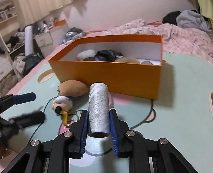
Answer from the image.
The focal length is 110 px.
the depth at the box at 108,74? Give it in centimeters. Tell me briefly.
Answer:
From the lens, the box at 108,74 is about 18.0 cm away.
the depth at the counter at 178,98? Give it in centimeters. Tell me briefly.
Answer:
From the lens, the counter at 178,98 is about 16.1 cm away.
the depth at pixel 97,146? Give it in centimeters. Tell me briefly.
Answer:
From the lens, pixel 97,146 is about 13.6 cm away.
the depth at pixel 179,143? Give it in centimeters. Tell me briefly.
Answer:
From the lens, pixel 179,143 is about 10.8 cm away.
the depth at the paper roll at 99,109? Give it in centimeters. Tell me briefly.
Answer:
From the lens, the paper roll at 99,109 is about 11.2 cm away.
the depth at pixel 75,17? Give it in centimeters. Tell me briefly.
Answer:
From the lens, pixel 75,17 is about 137.6 cm away.
